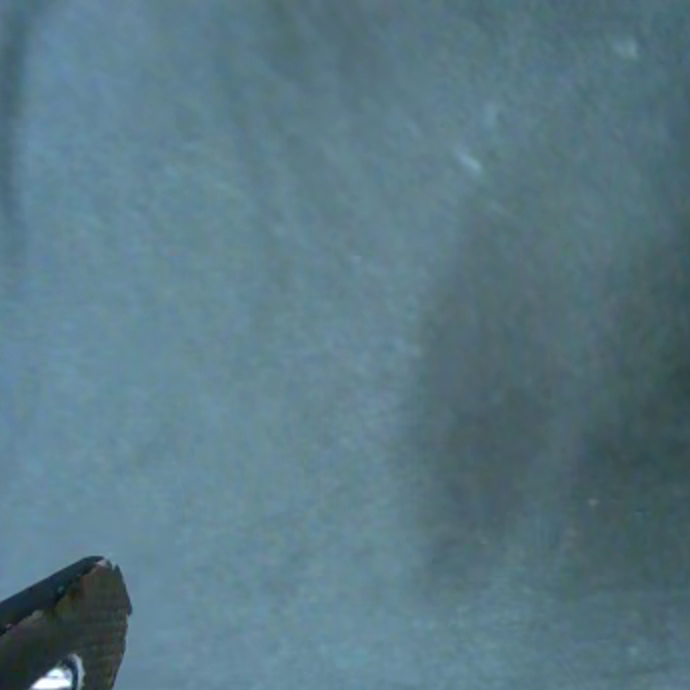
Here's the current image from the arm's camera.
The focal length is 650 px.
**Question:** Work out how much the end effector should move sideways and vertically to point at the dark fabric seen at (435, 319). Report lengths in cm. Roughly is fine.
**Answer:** The offset is 0 centimetres to the right and 1 centimetre up.

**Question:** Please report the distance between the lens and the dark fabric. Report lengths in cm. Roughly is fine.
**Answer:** Estimated at 17 centimetres.

